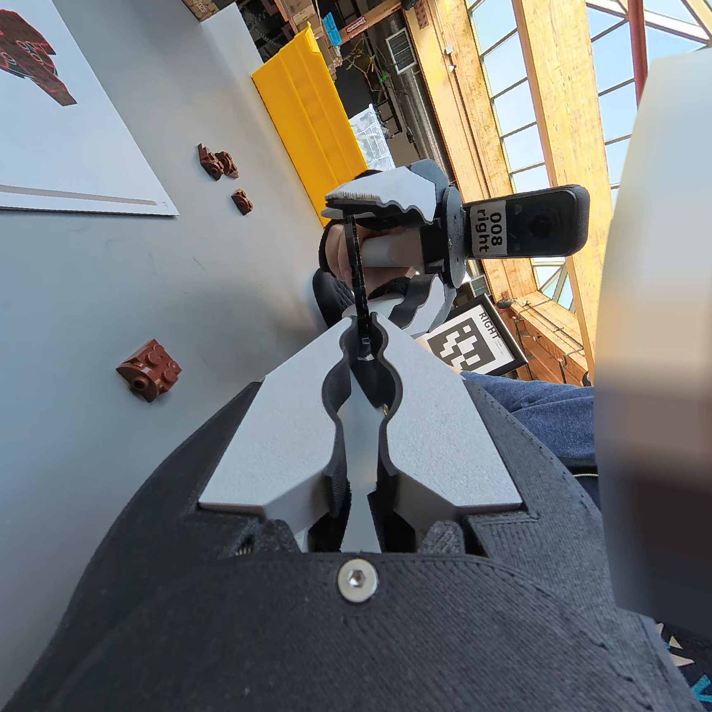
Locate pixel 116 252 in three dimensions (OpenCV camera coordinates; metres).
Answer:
(-0.092, -0.040, 0.132)

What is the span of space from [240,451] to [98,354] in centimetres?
6.9

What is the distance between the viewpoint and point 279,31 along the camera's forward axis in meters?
3.466

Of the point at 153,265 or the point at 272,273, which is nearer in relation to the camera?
the point at 153,265

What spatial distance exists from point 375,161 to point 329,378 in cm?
210.0

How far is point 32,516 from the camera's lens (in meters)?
0.081

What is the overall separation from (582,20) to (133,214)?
5.206 metres

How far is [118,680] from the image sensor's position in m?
0.043

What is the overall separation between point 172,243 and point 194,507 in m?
0.143

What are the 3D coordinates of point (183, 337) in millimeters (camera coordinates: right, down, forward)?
(-75, -8, 149)

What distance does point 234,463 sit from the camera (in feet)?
0.243

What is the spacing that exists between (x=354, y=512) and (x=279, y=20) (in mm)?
4641

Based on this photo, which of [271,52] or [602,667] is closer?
[602,667]

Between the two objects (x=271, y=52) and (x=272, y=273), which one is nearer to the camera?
(x=272, y=273)

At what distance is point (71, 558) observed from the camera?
0.085m

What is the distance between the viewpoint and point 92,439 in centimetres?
9.9

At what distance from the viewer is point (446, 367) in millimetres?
100

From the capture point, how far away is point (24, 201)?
4.15 inches

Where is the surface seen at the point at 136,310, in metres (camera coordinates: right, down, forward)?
(-0.084, -0.018, 0.131)

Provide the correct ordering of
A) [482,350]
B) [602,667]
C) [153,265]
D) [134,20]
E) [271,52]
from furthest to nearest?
1. [271,52]
2. [482,350]
3. [134,20]
4. [153,265]
5. [602,667]

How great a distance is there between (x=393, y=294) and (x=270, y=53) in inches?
227.03

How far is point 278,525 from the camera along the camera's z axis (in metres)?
0.062

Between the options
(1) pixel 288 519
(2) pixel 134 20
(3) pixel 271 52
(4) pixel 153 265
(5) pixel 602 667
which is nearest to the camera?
(5) pixel 602 667
